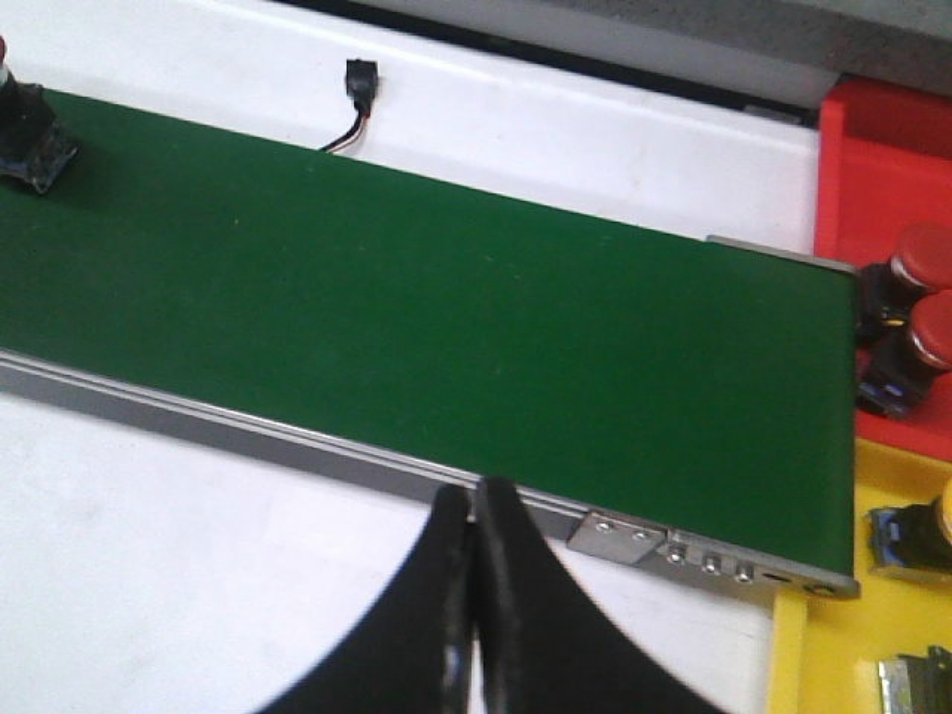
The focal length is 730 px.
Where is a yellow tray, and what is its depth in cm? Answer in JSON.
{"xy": [830, 643], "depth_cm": 35.0}
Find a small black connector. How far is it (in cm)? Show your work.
Position in the image: (362, 81)
Endpoints: (362, 60), (362, 115)
Size in the image = 115 − 60 = 55 px
Actual size ≈ 3.8 cm
Distance = focal length × actual size / size in the image = 730 × 3.8 / 55 = 50.4 cm
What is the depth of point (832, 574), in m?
0.30
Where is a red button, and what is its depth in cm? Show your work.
Position in the image: (930, 326)
Endpoints: (931, 295), (931, 363)
Size in the image = 363 − 295 = 68 px
Actual size ≈ 3.3 cm
Distance = focal length × actual size / size in the image = 730 × 3.3 / 68 = 35.4 cm
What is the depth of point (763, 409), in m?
0.33
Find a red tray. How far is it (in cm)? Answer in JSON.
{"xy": [884, 133], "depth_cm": 48.5}
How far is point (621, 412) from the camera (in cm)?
32.8
